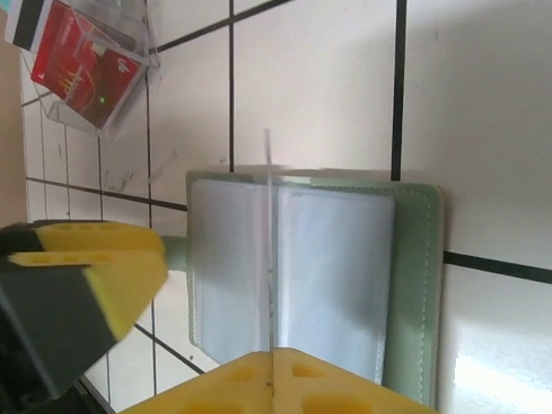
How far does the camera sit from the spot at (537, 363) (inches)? About 4.9 in from the camera.
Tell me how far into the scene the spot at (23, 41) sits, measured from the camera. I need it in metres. 0.327 m or so.
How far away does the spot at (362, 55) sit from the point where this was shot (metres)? Around 0.163 m.
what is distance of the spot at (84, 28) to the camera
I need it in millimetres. About 271 mm.
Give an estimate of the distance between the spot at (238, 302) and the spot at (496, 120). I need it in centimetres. Around 14.4 cm.
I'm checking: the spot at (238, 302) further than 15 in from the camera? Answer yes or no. no
